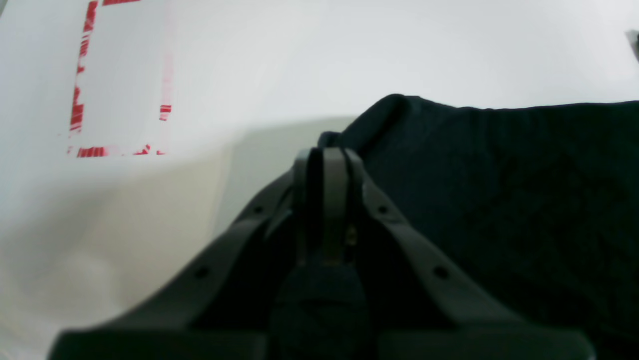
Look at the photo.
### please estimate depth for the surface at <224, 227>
~20.8 cm

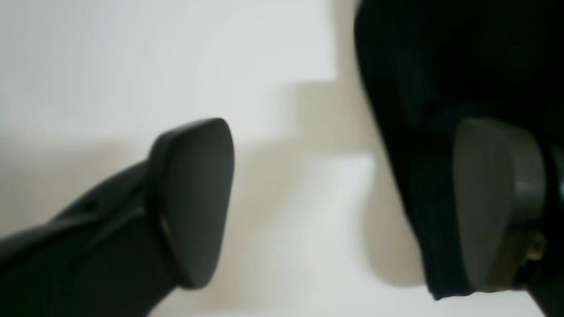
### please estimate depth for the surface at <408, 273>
~18.0 cm

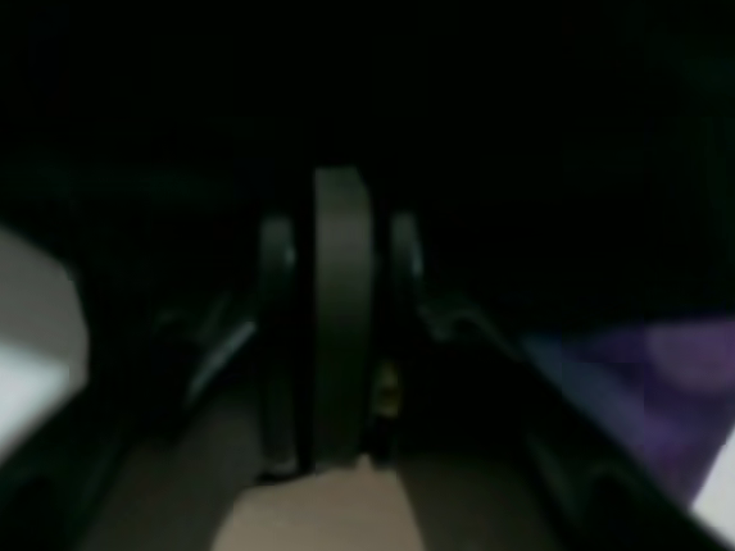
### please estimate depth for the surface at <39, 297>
~10.8 cm

